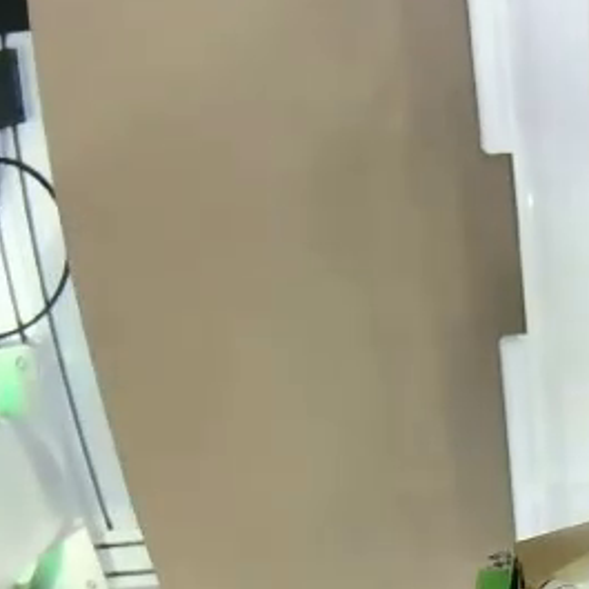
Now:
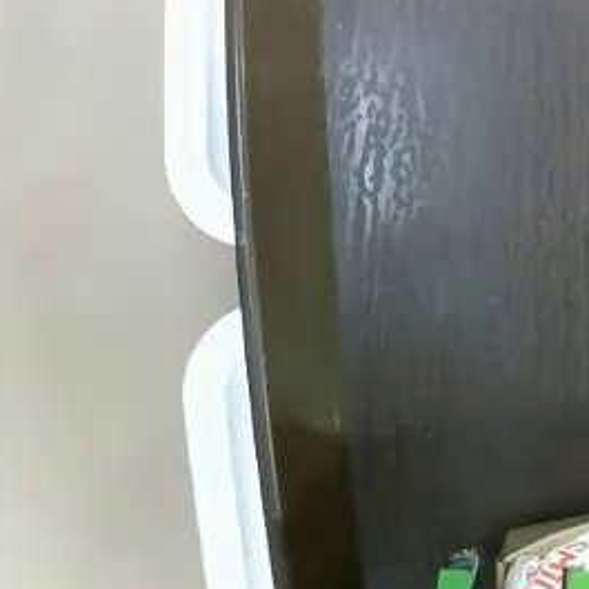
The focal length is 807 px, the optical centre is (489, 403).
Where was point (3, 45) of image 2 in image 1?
out of view
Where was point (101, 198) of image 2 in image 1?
out of view
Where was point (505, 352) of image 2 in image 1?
out of view
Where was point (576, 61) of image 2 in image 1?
out of view
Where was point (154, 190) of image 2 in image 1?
out of view
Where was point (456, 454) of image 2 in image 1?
out of view
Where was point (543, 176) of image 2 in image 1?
out of view
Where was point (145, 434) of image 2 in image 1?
out of view
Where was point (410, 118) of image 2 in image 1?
out of view
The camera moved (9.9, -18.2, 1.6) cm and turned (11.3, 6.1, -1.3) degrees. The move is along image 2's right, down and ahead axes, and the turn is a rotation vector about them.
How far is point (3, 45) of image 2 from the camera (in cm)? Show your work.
In image 1: out of view, so can't triangulate
Depth by eye ≈ 33.3 cm
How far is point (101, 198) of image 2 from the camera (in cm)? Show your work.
In image 1: out of view, so can't triangulate
Depth by eye ≈ 36.0 cm
